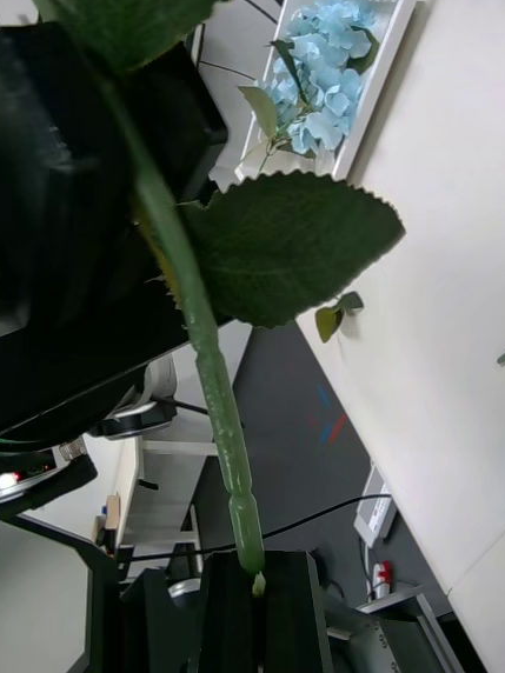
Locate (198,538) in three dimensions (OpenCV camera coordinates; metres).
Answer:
(-0.455, 1.697, 3.876)

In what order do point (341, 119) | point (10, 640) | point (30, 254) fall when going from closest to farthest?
point (30, 254) → point (10, 640) → point (341, 119)

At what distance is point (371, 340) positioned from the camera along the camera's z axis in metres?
0.639

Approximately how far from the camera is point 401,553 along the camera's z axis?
1.582 meters

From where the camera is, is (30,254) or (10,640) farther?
(10,640)

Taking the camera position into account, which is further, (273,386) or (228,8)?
(273,386)

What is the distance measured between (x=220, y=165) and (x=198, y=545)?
9.875ft

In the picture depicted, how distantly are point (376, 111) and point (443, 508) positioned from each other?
1.829 feet

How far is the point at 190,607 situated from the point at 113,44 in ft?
1.829

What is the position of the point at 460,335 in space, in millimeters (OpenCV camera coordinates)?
(221, -1, 489)

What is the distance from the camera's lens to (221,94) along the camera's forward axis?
7.188 feet

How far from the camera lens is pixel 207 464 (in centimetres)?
382.8

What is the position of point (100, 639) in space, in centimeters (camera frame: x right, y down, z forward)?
(-12.4, 24.7, 37.3)

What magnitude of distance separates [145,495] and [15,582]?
380.5cm

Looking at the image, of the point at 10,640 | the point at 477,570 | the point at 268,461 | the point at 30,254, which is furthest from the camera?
the point at 268,461

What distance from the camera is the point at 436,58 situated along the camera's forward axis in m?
0.573

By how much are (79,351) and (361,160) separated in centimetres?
69.5

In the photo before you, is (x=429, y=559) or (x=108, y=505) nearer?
(x=429, y=559)

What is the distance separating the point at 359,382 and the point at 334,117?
38.2 centimetres

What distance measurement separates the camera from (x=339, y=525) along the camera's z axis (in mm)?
1951

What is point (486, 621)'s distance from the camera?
0.422 m

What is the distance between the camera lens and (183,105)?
0.233 feet

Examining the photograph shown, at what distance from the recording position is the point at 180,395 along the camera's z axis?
3355mm
